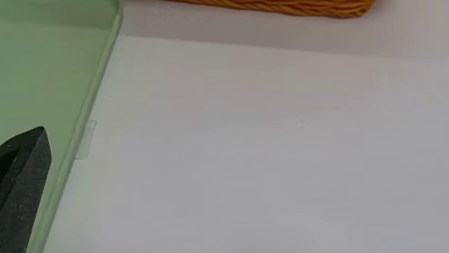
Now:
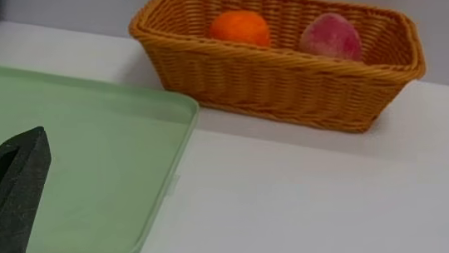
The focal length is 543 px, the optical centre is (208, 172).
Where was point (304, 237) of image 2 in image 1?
[279, 213]
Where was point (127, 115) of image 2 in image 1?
[22, 23]
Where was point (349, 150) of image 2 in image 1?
[341, 47]
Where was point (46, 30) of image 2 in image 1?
out of view
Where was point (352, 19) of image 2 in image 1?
out of view
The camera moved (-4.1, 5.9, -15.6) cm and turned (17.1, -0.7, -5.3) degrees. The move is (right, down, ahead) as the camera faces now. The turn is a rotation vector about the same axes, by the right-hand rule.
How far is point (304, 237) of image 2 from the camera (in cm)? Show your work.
Same point in image 1: (279, 213)
Lens distortion: small
With the camera's turn undone = (279, 213) rotated by (-17.1, 0.7, 5.3) degrees = (279, 392)
Parallax in y = 392 - 237 = 155 px
Pixels from centre = 392 - 172 = 220 px
Depth = (focal length × move down - pixels from centre × move ahead) / parallax = (543 × 5.9 - 220 × (-15.6)) / 155 = (3203.7 - (-3432)) / 155 = 6635.7 / 155 = 42.8 cm
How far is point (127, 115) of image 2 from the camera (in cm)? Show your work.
Same point in image 1: (22, 23)
Lens distortion: small
With the camera's turn undone = (22, 23) rotated by (-17.1, 0.7, 5.3) degrees = (43, 173)
Parallax in x = 43 - 127 = -84 px
Pixels from centre = 43 - 208 = -165 px
Depth = (focal length × move right - pixels from centre × move ahead) / parallax = (543 × (-4.1) - (-165) × (-15.6)) / (-84) = (-2226.3 - 2574) / (-84) = -4800.3 / (-84) = 57.1 cm
